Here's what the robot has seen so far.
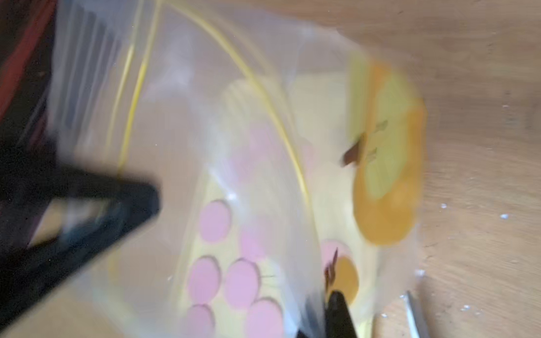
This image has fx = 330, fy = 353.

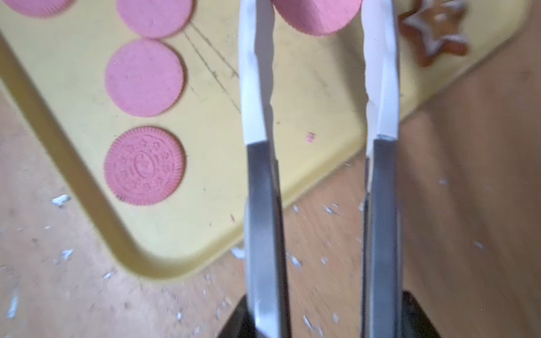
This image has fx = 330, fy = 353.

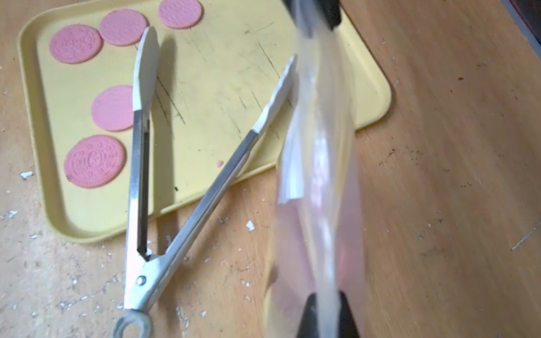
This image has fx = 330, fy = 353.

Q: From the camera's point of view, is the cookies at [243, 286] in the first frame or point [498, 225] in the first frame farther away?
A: The cookies at [243, 286] in the first frame is farther.
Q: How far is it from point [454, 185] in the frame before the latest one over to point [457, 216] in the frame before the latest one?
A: About 1.9 centimeters, straight-line.
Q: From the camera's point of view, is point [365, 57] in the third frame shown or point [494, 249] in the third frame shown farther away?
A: That would be point [365, 57] in the third frame shown.
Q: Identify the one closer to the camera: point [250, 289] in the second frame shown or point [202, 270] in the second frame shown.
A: Point [250, 289] in the second frame shown sits closer.
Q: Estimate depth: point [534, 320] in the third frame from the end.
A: It's about 22.9 centimeters away.
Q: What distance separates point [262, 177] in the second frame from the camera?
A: It's 8.3 centimeters away.
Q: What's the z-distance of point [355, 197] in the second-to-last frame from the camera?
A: 21.2 centimeters or so.
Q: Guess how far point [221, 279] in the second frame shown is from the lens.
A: 21.4 centimeters, roughly.
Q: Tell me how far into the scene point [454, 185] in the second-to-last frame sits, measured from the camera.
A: About 21.1 centimeters from the camera.
